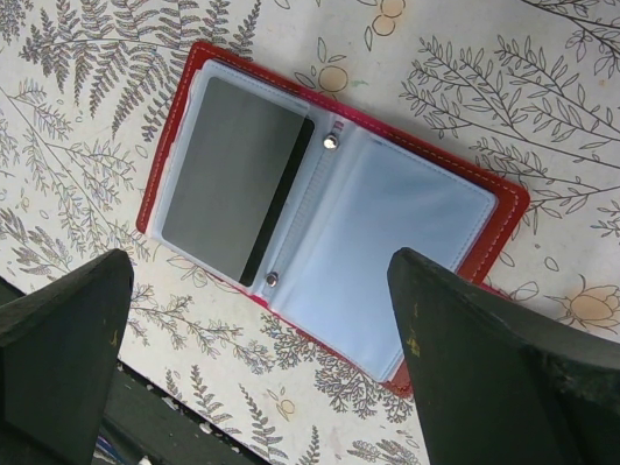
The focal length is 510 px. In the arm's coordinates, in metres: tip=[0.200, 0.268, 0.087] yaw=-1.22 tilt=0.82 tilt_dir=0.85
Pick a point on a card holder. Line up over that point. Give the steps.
Card holder: at (293, 191)
Spot straight below the gripper: (341, 212)
Offset right in the image ≈ -0.022 m
Offset up in the image ≈ 0.007 m
Image right, in the arm's axes = (cos(yaw), sin(yaw)) = (cos(-1.22), sin(-1.22)) = (0.344, -0.939)
Image up, in the arm's axes = (-sin(yaw), cos(yaw)) = (0.939, 0.344)
Move = offset right * image right + offset up * image up = -0.022 * (0.344, -0.939) + 0.007 * (0.939, 0.344) = (-0.001, 0.023) m
Target = tip + move = (0.200, 0.268) + (-0.001, 0.023) = (0.199, 0.291) m
Length of the move = sqrt((-0.001)^2 + 0.023^2) = 0.023 m
Lined up before the move (within 0.02 m)? 0.023 >= 0.02, so no
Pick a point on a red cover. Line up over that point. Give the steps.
Red cover: at (513, 197)
Spot straight below the gripper: (341, 212)
Offset right in the image ≈ 0.065 m
Offset up in the image ≈ 0.010 m
Image right, in the arm's axes = (cos(yaw), sin(yaw)) = (cos(-1.22), sin(-1.22)) = (0.344, -0.939)
Image up, in the arm's axes = (-sin(yaw), cos(yaw)) = (0.939, 0.344)
Move = offset right * image right + offset up * image up = 0.065 * (0.344, -0.939) + 0.010 * (0.939, 0.344) = (0.032, -0.058) m
Target = tip + move = (0.200, 0.268) + (0.032, -0.058) = (0.232, 0.210) m
Length of the move = sqrt(0.032^2 + (-0.058)^2) = 0.066 m
Lined up before the move (within 0.02 m)? 0.066 >= 0.02, so no
